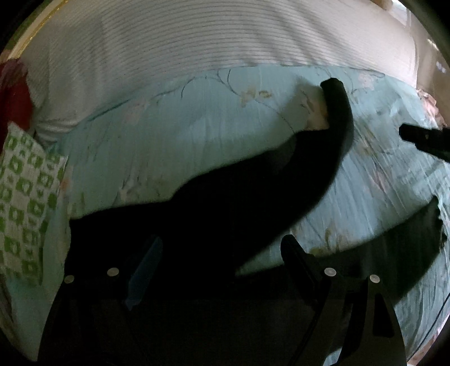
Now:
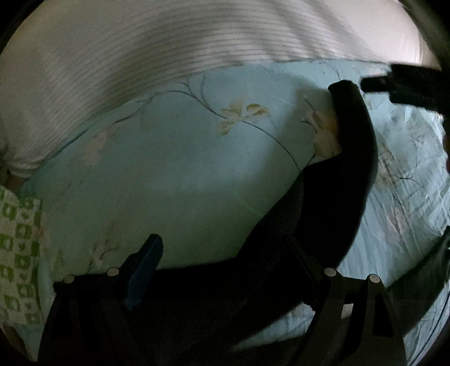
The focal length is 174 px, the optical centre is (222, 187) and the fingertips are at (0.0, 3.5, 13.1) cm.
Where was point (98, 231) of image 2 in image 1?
[130, 171]
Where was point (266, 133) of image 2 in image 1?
[272, 109]
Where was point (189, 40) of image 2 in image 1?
[221, 44]
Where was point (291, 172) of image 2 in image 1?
[289, 134]
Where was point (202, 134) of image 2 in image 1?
[226, 106]
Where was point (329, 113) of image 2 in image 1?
[320, 102]
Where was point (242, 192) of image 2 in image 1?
[252, 144]
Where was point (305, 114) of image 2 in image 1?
[301, 101]
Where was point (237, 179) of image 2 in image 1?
[249, 135]
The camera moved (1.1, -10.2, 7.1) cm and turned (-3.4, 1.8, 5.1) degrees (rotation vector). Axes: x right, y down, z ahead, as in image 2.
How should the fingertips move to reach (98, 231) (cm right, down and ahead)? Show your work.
Same point in image 1: (130, 171)
Lens distortion: too large to triangulate
Depth ~ 22.0 cm
Right of the camera ~ -20.1 cm
Down from the camera ~ 7.1 cm
From the fingertips = (right, down, depth) - fingertips = (-20.1, 7.1, 22.0) - (0.0, 3.5, 13.1) = (-20.1, 3.6, 8.9) cm
Between the fingers? no
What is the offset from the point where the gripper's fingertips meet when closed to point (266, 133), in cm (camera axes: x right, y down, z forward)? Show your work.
Same point in image 1: (272, 109)
Lens distortion: too large to triangulate
Depth ~ 22.8 cm
Right of the camera ~ 6.1 cm
Down from the camera ~ -7.5 cm
From the fingertips = (right, down, depth) - fingertips = (6.1, -7.5, 22.8) - (0.0, 3.5, 13.1) = (6.1, -11.0, 9.7) cm
Between the fingers? no
